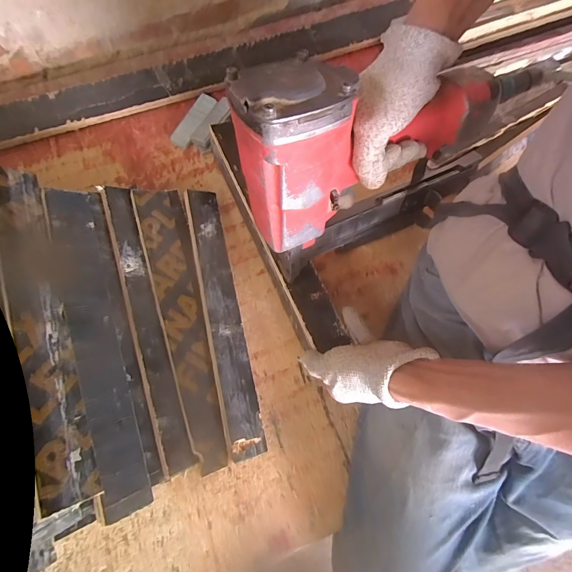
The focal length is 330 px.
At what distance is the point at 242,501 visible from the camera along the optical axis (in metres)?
0.423

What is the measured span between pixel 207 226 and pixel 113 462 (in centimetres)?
30.7

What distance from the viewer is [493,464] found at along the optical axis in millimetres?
374

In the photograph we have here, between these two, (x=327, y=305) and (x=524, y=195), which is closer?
(x=524, y=195)

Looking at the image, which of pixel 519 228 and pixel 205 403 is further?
pixel 205 403

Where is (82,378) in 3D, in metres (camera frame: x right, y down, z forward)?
(-0.209, 0.095, 0.342)

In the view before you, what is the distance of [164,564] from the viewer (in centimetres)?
40.0

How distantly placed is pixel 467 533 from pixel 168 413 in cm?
36.5

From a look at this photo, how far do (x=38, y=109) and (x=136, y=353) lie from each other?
43.6 cm

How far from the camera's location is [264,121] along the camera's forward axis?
0.210m

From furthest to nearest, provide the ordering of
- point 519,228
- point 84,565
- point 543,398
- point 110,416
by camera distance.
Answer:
point 84,565 → point 110,416 → point 519,228 → point 543,398

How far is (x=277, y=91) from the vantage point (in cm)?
21.8

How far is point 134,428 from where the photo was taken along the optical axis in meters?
0.356

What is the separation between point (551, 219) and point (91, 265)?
1.583 feet

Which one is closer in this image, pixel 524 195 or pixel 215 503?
pixel 524 195

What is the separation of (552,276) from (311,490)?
36.7 centimetres

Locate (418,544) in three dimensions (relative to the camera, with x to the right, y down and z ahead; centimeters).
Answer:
(14.3, 27.9, 36.1)

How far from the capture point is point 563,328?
0.937 feet

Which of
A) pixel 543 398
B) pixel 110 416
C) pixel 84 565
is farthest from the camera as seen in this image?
pixel 84 565

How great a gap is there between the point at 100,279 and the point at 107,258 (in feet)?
0.106

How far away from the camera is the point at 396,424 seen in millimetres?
380

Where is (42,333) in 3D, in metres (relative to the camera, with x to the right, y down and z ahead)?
(-0.245, 0.047, 0.335)

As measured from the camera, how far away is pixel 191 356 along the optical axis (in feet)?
1.368
